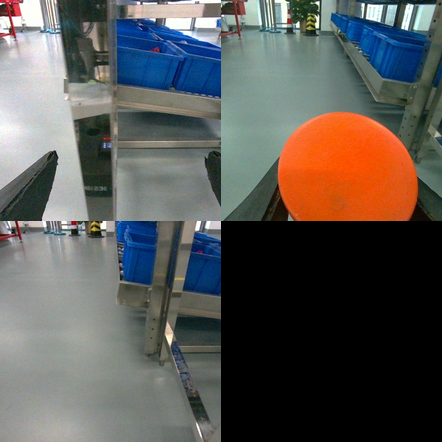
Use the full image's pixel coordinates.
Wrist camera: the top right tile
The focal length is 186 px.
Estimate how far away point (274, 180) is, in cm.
7.0
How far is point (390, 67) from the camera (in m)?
0.815
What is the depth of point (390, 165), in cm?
6.3
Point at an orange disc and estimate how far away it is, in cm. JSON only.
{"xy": [348, 167], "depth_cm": 6.2}
